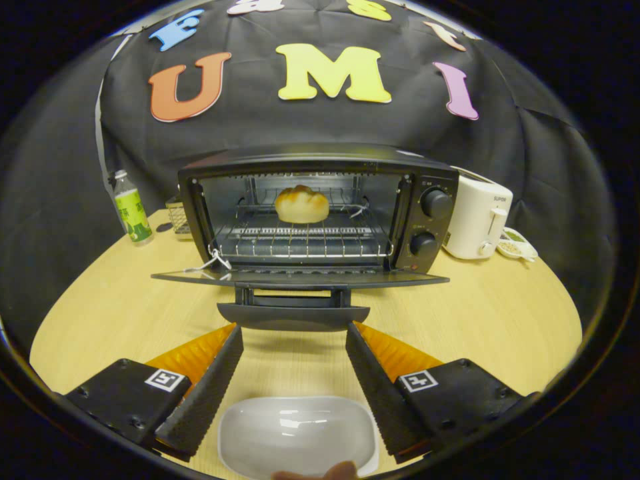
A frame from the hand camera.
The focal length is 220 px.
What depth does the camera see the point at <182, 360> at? Estimated at 7.7 cm.
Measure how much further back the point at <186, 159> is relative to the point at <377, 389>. That's about 45.0 cm.
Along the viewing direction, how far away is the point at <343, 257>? 30.9 cm or so.
